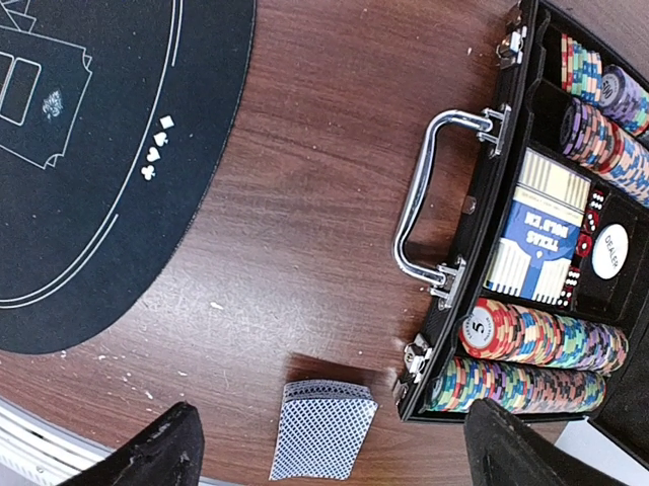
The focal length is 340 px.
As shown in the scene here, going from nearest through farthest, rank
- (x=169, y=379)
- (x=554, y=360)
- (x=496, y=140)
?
(x=496, y=140)
(x=554, y=360)
(x=169, y=379)

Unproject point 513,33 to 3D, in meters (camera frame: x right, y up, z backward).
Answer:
(0.109, 0.122, -0.158)

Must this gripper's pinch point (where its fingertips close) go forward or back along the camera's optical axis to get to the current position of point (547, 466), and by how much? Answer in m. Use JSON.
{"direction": "back", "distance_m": 0.041}

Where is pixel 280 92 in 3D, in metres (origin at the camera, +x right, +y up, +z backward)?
(-0.028, 0.085, -0.186)

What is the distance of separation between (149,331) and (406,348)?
17.7cm

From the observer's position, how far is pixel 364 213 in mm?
206

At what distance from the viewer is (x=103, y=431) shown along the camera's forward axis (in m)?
0.230

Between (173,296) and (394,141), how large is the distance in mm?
170

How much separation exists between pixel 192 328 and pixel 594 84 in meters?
0.312

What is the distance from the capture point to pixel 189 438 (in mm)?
81

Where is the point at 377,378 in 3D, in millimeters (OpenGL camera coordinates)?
(35, -100, -233)

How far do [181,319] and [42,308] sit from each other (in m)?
0.124

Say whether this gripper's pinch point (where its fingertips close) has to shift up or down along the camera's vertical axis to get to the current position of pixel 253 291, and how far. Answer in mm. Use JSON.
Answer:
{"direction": "up", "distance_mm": 23}

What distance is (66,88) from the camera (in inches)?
6.59

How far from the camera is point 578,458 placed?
0.255 metres

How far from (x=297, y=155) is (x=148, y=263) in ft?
0.382

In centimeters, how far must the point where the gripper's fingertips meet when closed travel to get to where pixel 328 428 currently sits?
13.7

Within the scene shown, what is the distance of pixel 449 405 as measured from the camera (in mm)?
193

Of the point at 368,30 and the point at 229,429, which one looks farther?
the point at 229,429

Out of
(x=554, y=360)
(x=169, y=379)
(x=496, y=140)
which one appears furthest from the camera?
(x=169, y=379)

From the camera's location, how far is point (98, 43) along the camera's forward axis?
0.536ft

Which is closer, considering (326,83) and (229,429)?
(326,83)

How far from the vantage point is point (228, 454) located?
242 millimetres

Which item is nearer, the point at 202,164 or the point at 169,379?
the point at 202,164

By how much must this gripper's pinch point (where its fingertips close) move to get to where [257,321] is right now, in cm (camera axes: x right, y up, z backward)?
(-4.8, 0.2, -12.4)

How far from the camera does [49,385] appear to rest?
8.51 inches

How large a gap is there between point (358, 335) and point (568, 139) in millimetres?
188
